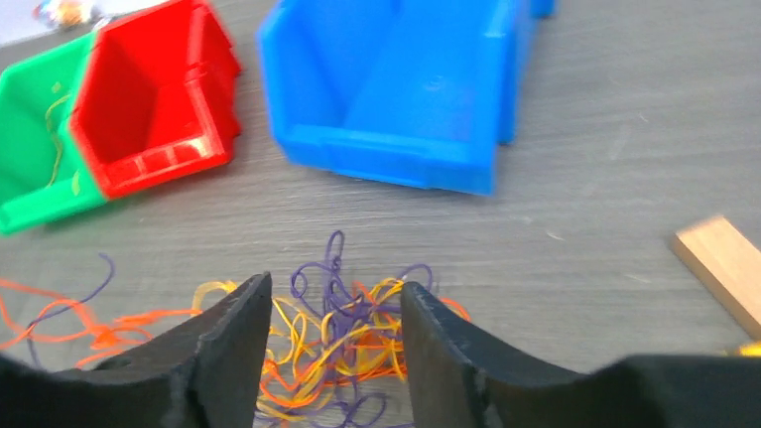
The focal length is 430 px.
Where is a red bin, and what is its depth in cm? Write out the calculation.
Position in the image: (155, 126)
Edges: (70, 130), (239, 66)
Apparent size = sqrt((239 - 70)^2 + (130 - 66)^2) = 181 px
True size: about 16.9 cm
Distance = focal length * true size / apparent size = 430 * 16.9 / 181 = 40.1 cm
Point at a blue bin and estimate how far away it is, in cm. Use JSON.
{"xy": [394, 73], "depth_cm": 37.1}
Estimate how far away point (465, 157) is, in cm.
24.2
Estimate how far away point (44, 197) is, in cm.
37.9
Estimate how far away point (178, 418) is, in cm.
6.4
